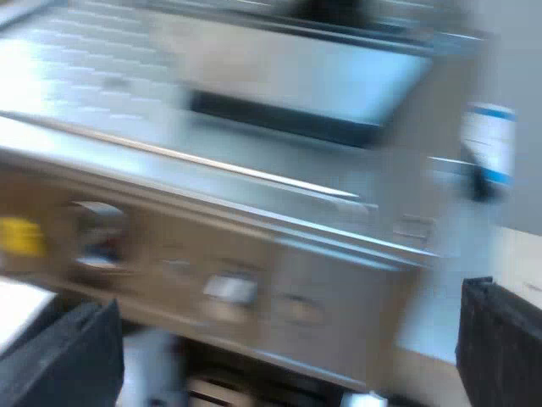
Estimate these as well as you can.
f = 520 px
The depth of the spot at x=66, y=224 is 25.3 cm.
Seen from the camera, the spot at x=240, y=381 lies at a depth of 45.4 cm.
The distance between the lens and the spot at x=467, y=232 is 58.0 cm.
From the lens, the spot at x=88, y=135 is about 25.3 cm away.
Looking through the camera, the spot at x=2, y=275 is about 29.7 cm away.
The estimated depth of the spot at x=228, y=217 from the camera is 22.2 cm.
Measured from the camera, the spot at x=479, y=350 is 10.5 cm away.
